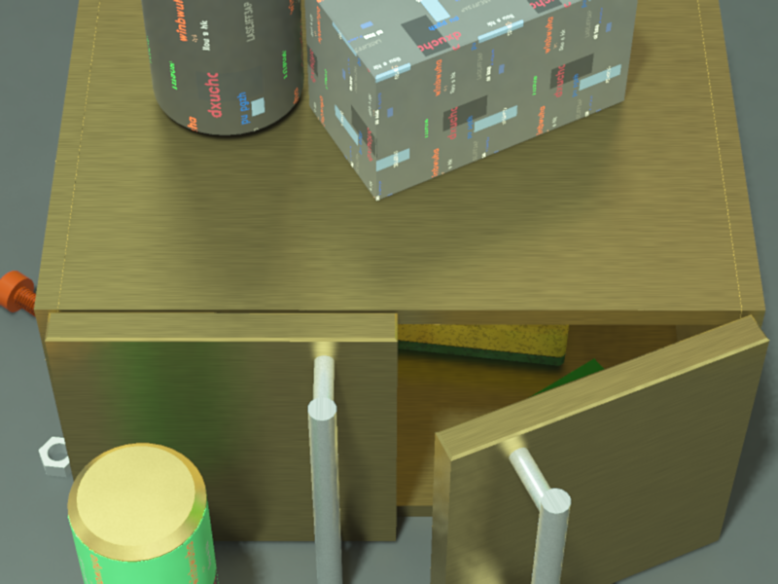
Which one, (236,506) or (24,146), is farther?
(24,146)

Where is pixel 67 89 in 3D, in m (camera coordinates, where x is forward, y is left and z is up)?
(0.848, 0.140, 0.088)

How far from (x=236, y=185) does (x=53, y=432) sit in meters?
0.18

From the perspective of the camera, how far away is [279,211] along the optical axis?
2.639 feet

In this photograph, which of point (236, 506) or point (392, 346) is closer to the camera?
point (392, 346)

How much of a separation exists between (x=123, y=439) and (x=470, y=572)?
0.15 meters

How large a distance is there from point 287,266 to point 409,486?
154 millimetres

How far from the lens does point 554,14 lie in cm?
77.7

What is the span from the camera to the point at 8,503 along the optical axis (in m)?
0.90

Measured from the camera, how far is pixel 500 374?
0.93 meters

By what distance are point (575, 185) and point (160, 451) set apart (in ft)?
0.68

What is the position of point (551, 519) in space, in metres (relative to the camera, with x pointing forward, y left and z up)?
(0.722, -0.061, -0.084)

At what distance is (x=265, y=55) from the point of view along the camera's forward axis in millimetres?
795

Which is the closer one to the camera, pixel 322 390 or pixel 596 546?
pixel 322 390

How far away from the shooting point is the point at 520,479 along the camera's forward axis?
76.2 cm

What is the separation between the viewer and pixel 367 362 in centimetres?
77.5

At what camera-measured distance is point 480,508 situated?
2.512 ft
